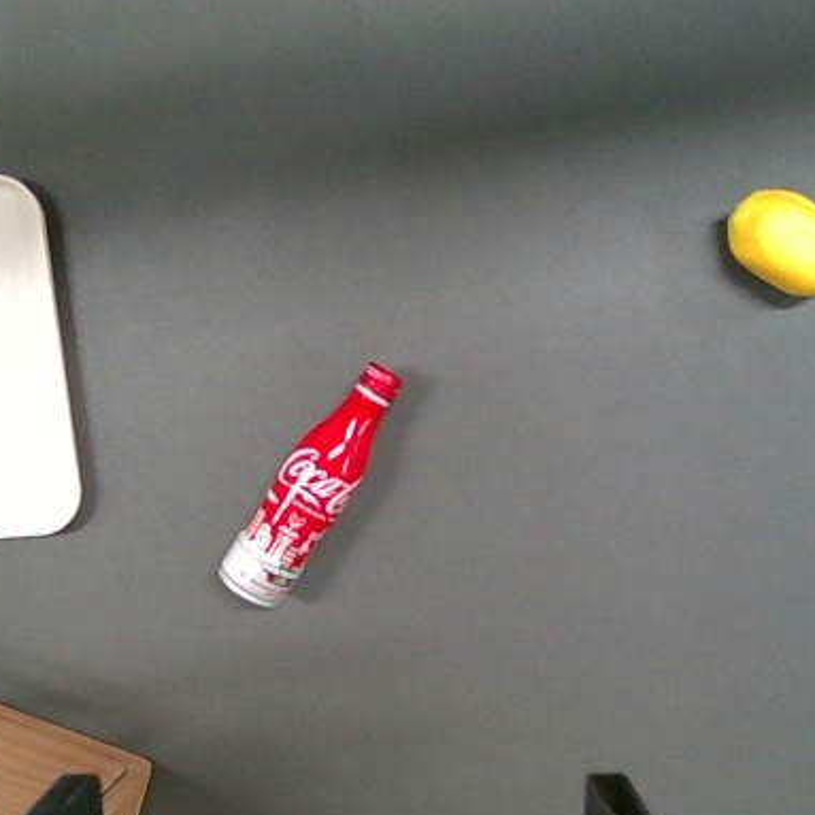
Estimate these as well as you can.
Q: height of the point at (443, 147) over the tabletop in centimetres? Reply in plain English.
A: Relative to the tabletop, the height of the point at (443, 147) is 0.0 cm.
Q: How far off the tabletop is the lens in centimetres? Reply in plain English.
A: The lens's height over the tabletop is 61.0 cm.
